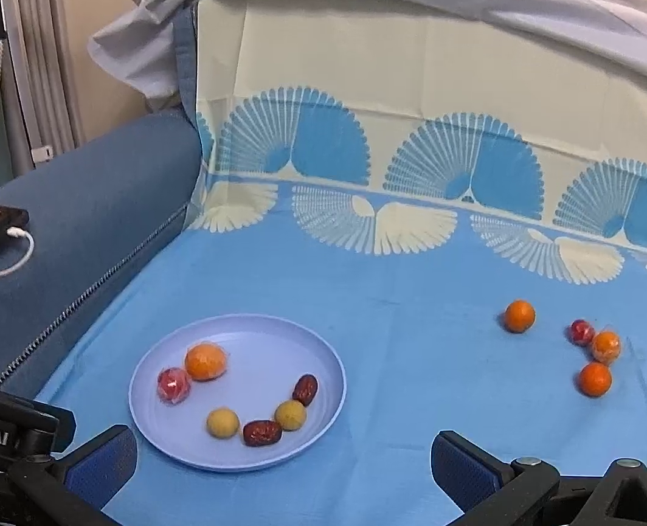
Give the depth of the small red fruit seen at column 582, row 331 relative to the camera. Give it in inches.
18.8 inches
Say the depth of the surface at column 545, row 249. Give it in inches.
26.6 inches
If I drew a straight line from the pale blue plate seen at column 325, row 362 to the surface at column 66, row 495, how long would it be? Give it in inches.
14.8 inches
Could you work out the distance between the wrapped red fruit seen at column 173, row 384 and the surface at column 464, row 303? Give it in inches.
14.1 inches
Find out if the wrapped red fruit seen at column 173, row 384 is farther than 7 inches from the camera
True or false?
true
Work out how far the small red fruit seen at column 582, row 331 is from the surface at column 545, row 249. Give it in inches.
8.9 inches
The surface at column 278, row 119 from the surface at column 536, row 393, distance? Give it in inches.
22.7 inches
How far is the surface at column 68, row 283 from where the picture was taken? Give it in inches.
17.8 inches
